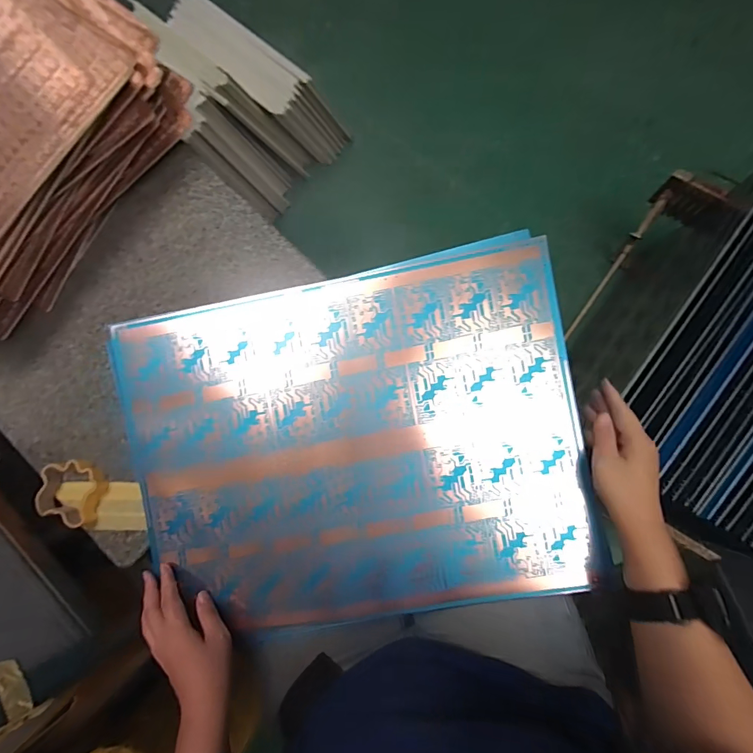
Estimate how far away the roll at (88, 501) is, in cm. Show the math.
Endpoints: (41, 470), (106, 493)
Real span ≈ 8.1 cm
Span in pixels = sqrt((106 - 41)^2 + (493 - 470)^2) = 69 px
Focal length ≈ 400 px
Distance from the camera = focal length * real span / span in pixels = 400 * 8.1 / 69 = 47.0 cm
